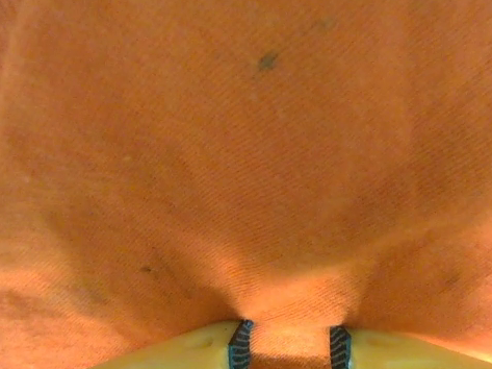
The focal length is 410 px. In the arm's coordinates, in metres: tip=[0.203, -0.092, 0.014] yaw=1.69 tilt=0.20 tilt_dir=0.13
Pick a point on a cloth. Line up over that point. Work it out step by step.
Cloth: at (305, 134)
Spot straight below the gripper: (288, 330)
Error right in the picture: about 0.003 m
Error up in the picture: about 0.052 m
Picture right, in the arm's axes = (cos(yaw), sin(yaw)) = (cos(1.69), sin(1.69)) = (-0.119, 0.993)
Picture up, in the arm's axes = (-sin(yaw), cos(yaw)) = (-0.993, -0.119)
Move = error right * picture right + error up * picture up = 0.003 * (-0.119, 0.993) + 0.052 * (-0.993, -0.119) = (-0.052, -0.003) m
New position = tip + move = (0.203, -0.092) + (-0.052, -0.003) = (0.151, -0.095) m
Distance to move = sqrt((-0.052)^2 + (-0.003)^2) = 0.052 m
Lined up to begin with (within 0.02 m)? 0.052 >= 0.02, so no
